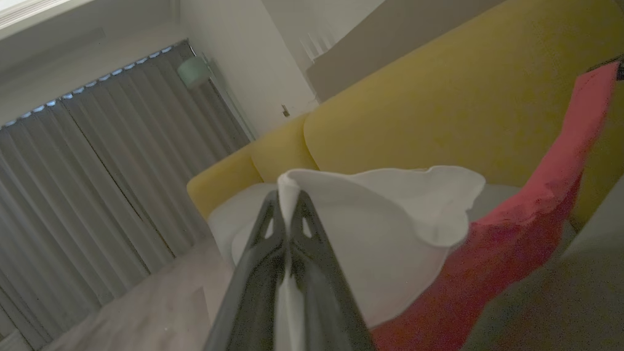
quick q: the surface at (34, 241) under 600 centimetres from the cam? Yep.
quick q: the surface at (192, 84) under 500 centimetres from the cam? Yep.
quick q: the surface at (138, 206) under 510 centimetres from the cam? Yep.
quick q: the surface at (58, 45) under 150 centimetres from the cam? Nope.
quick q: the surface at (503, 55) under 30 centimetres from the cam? Nope.
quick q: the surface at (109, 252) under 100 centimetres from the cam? Nope.
